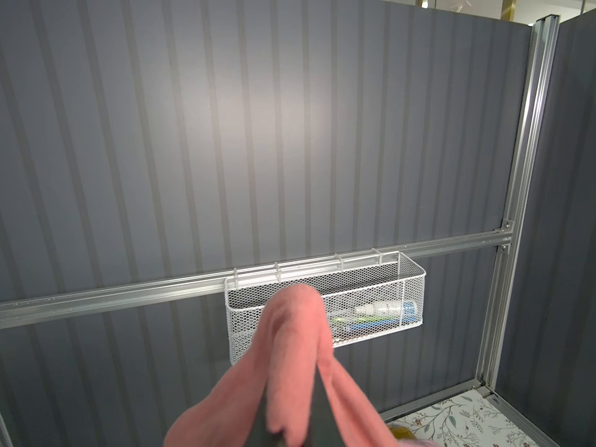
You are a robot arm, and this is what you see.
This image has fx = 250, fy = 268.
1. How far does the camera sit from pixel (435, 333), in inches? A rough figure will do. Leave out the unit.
29
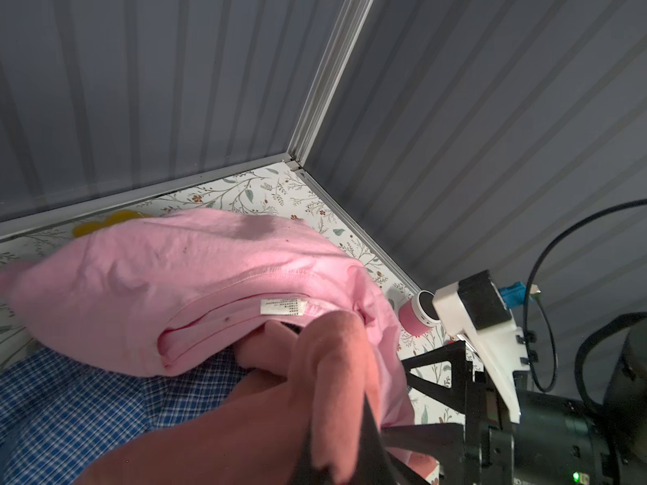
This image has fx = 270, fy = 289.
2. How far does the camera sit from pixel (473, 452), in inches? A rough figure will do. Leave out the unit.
6
